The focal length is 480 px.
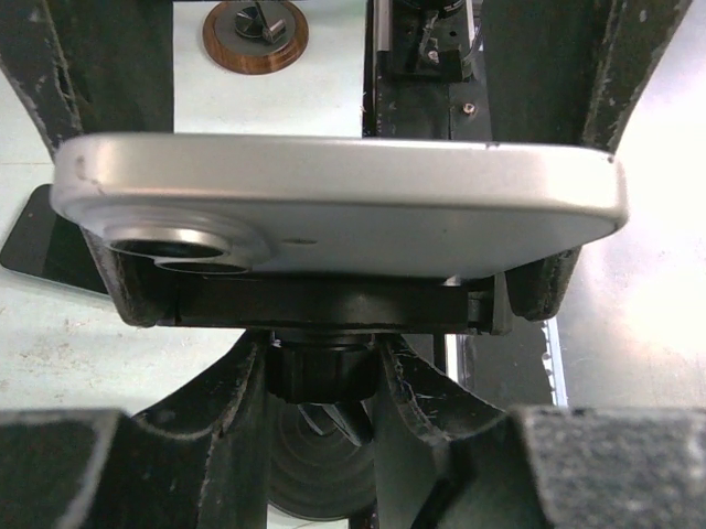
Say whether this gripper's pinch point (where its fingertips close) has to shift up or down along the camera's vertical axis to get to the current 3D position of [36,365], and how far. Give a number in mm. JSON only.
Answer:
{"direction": "down", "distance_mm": 48}

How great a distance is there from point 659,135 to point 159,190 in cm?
46.4

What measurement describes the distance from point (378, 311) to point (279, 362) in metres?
0.025

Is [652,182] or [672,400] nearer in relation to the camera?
[672,400]

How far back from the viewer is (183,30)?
41.9cm

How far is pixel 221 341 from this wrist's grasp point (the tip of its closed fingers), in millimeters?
190

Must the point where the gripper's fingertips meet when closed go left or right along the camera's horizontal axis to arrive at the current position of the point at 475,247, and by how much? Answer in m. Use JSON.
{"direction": "right", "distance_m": 0.026}

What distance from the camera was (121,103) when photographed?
0.077 m

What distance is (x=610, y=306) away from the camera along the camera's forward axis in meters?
0.343

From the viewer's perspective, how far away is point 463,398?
0.254 ft

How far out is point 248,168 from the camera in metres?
0.049

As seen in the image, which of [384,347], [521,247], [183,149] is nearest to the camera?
[183,149]

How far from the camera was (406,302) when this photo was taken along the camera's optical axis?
0.337 feet

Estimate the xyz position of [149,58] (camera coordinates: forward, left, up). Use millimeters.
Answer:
(85, 38, 38)

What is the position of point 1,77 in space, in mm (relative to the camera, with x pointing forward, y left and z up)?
(386, 297, 158)

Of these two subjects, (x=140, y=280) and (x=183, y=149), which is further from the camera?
(x=140, y=280)

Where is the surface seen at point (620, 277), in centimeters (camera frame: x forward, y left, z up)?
(35.3, -19.6, -0.9)

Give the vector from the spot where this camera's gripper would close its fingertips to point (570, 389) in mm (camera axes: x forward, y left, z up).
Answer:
(169, -152, -65)

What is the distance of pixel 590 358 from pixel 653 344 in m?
0.048

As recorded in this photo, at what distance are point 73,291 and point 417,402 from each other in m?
0.317

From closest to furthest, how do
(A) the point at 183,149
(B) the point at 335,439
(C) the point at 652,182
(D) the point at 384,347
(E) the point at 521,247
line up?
1. (A) the point at 183,149
2. (E) the point at 521,247
3. (D) the point at 384,347
4. (B) the point at 335,439
5. (C) the point at 652,182

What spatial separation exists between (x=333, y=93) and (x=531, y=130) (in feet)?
1.129

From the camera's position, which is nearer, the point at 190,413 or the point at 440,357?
the point at 190,413

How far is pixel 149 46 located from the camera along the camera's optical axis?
3.35 inches

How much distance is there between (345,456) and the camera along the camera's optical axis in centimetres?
29.3

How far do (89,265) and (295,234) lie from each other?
314mm

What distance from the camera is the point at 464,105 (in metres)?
0.403
